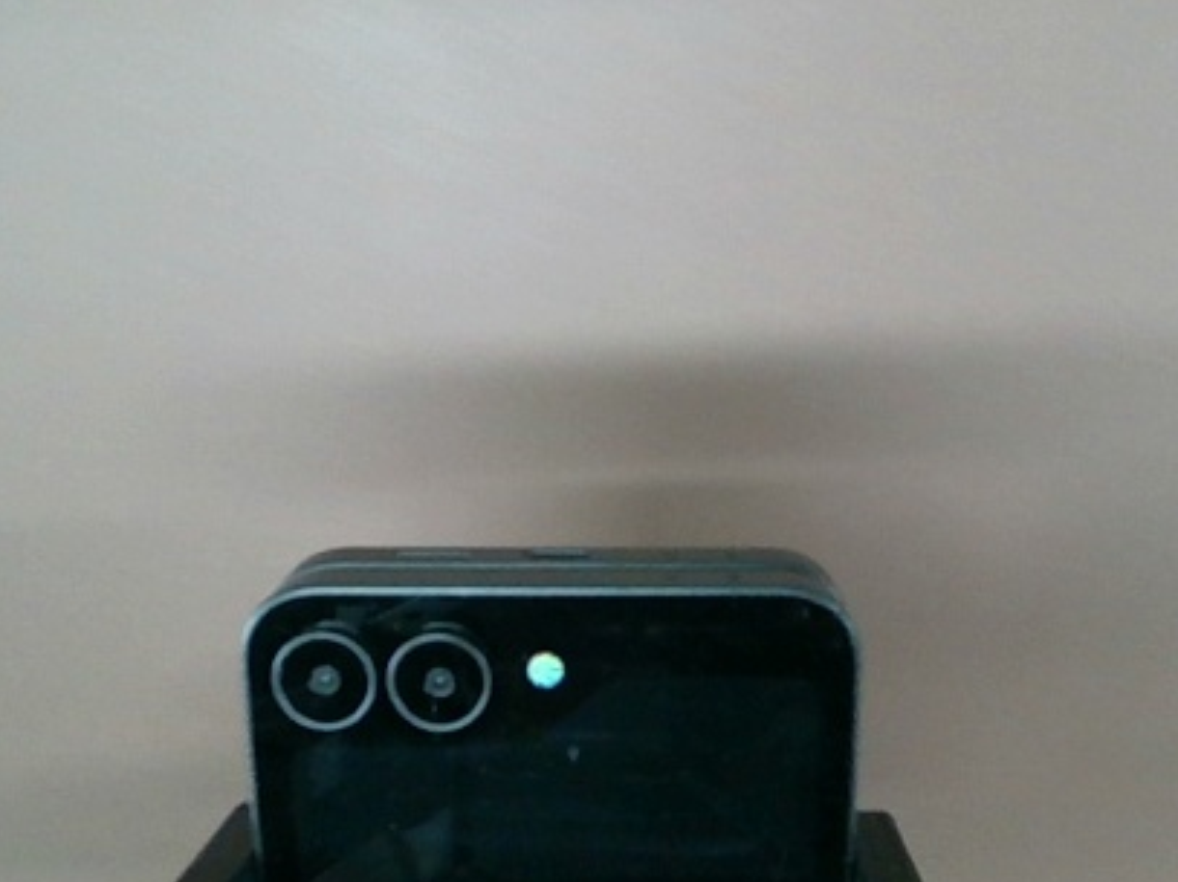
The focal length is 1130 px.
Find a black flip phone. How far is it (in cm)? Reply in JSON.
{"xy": [557, 816], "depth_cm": 13.0}
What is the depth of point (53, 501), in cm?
26.8
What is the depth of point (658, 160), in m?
0.260
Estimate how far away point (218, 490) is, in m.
0.269
